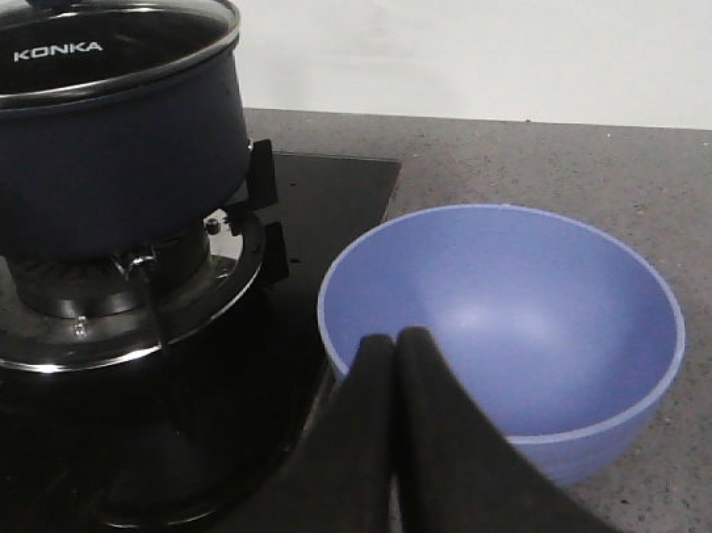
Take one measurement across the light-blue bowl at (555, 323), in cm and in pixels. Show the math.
Actual span ~ 14.6 cm
Edges: (349, 245), (661, 397)
Apparent span = sqrt((661 - 349)**2 + (397 - 245)**2) = 347 px
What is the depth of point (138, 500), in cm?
27.1
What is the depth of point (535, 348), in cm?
33.2
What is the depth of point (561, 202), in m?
0.47
